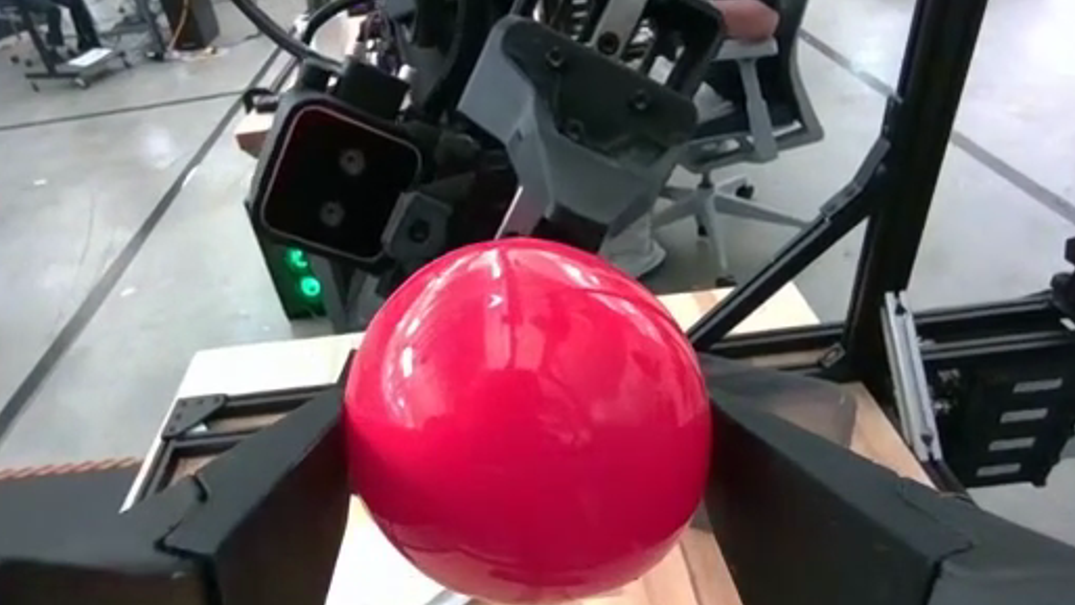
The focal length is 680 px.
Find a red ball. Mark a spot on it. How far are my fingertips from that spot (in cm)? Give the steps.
Where the fingertips would meet: at (537, 426), depth: about 11.0 cm
Red ball: at (528, 415), depth: about 8.9 cm
Forward = object depth - fingertip depth = 8.9 - 11.0 = -2.1 cm
Right of the fingertips: about -0.3 cm
Down from the fingertips: about -0.5 cm
Distance = sqrt(forward^2 + right^2 + down^2) = sqrt((-2.1)^2 + (-0.3)^2 + (-0.5)^2) = 2.2 cm
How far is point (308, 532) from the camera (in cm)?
8.3
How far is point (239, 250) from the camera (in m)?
3.119
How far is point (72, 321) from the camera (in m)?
2.835
